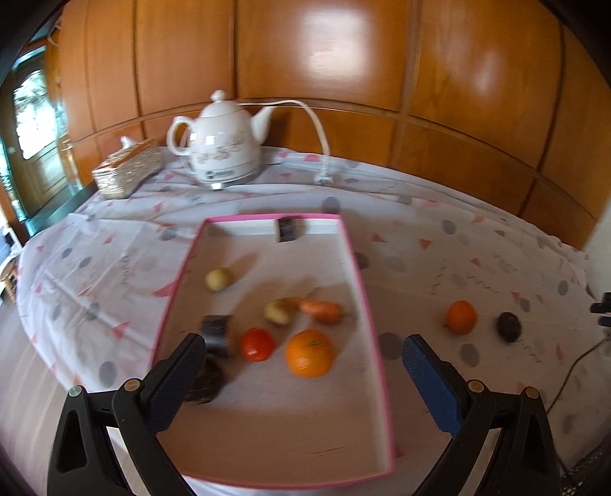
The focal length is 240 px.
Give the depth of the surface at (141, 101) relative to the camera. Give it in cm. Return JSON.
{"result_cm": 46.7}

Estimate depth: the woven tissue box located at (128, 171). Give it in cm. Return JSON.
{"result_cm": 41.4}

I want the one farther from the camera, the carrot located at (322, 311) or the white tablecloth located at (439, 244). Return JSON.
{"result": "white tablecloth"}

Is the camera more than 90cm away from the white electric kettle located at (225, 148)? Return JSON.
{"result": false}

